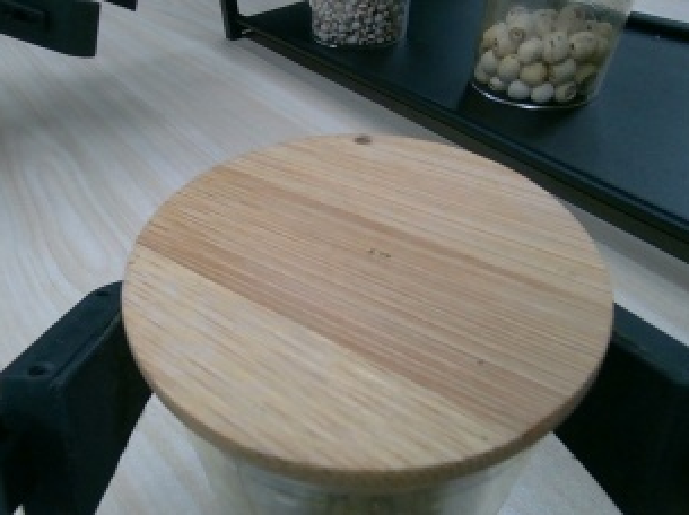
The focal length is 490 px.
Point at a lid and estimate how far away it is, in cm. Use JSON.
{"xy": [369, 297], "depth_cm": 7.2}
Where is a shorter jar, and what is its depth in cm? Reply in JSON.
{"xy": [351, 23], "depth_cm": 33.1}
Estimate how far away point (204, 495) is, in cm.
17.2
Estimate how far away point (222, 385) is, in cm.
6.2
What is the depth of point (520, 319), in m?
0.068
